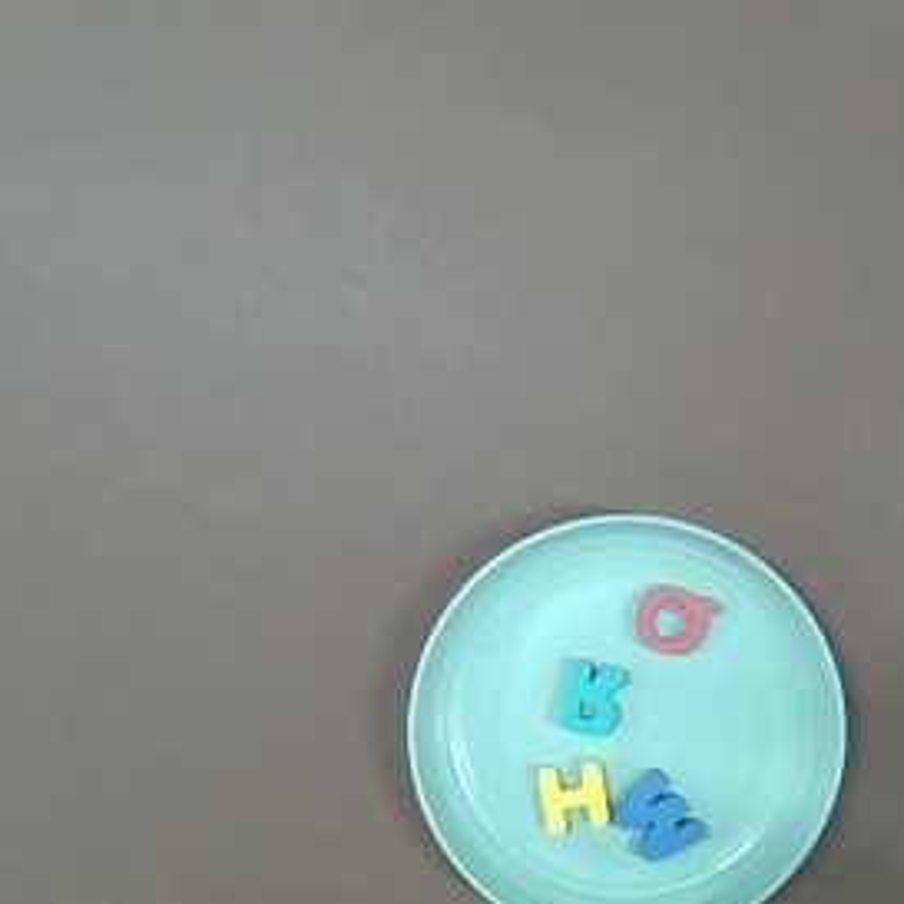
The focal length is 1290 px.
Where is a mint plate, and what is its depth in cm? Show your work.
Pixel: (481, 852)
Edges: (408, 731), (846, 731)
Apparent size = 846 − 408 = 438 px
Physical size ≈ 20.0 cm
Distance from the camera = focal length × physical size ÷ apparent size = 1290 × 20.0 ÷ 438 = 58.9 cm
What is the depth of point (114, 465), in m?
0.61
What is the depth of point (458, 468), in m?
0.61
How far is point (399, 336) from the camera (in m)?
0.61
